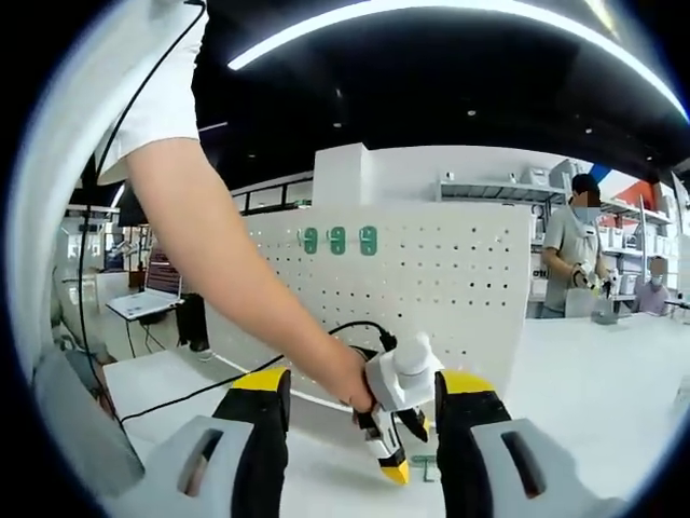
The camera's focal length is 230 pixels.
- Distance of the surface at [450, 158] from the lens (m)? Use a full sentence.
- Measured from the camera, the surface at [450, 158] is 2.54 m away.
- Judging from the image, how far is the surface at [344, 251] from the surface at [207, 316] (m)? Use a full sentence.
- The straight-line distance between the surface at [344, 251] and the surface at [207, 316] is 0.46 m.
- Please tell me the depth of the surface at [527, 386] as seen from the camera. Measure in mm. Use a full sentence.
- Measured from the camera, the surface at [527, 386] is 371 mm away.
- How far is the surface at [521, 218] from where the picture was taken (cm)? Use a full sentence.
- The distance from the camera to the surface at [521, 218] is 26 cm.
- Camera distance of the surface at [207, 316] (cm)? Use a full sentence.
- The estimated depth of the surface at [207, 316] from the camera is 52 cm.
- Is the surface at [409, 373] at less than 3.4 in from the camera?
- no
